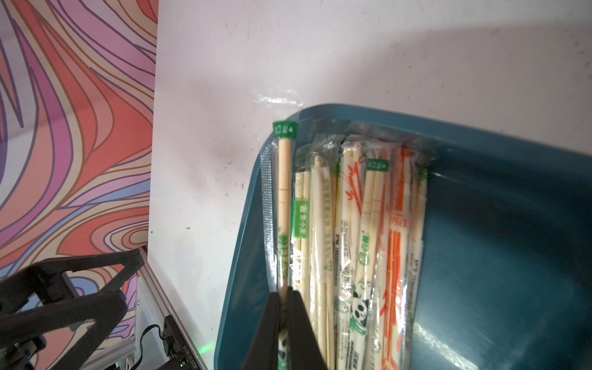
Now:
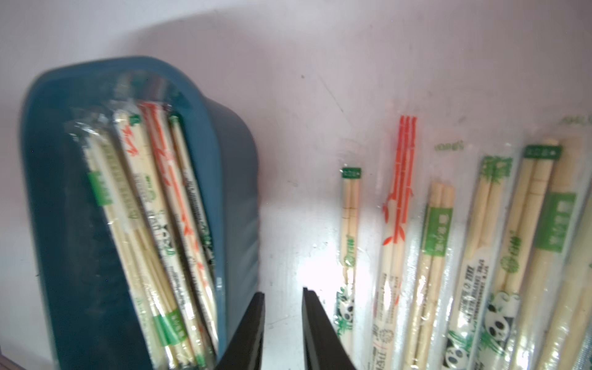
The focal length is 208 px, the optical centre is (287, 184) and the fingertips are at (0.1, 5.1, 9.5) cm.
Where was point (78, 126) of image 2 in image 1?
[305, 151]
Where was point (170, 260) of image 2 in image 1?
[355, 336]
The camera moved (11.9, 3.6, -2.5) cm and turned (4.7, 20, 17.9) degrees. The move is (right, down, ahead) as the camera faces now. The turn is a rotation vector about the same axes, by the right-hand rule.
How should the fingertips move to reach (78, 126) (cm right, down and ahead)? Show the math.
Same point in image 1: (305, 151)
Lens distortion: small
Corrected for the turn = (305, 151) rotated by (-4.7, -20, -17.9) degrees = (224, 175)
Disparity in x = 224 - 78 = 146 px
Pixels from centre = 224 - 287 = -63 px
Depth = (focal length × move right - pixels from centre × move ahead) / disparity = (208 × 11.9 - (-63) × (-2.5)) / 146 = (2475.2 - 157.5) / 146 = 2317.7 / 146 = 15.9 cm
Right of the camera ≈ -16.0 cm
Down from the camera ≈ -4.2 cm
Offset = (right, down, depth) - fingertips = (-16.0, -4.2, 15.9) - (0.1, 5.1, 9.5) = (-16.1, -9.3, 6.4) cm
Between the fingers? no
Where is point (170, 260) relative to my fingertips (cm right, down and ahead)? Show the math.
Same point in image 1: (355, 336)
Lens distortion: small
Corrected for the turn = (355, 336) rotated by (-4.7, -20, -17.9) degrees = (327, 332)
Disparity in x = 327 - 170 = 157 px
Pixels from centre = 327 - 287 = 40 px
Depth = (focal length × move right - pixels from centre × move ahead) / disparity = (208 × 11.9 - 40 × (-2.5)) / 157 = (2475.2 - (-100)) / 157 = 2575.2 / 157 = 16.4 cm
Right of the camera ≈ -9.2 cm
Down from the camera ≈ 5.6 cm
Offset = (right, down, depth) - fingertips = (-9.2, 5.6, 16.4) - (0.1, 5.1, 9.5) = (-9.3, 0.5, 6.9) cm
Between the fingers? no
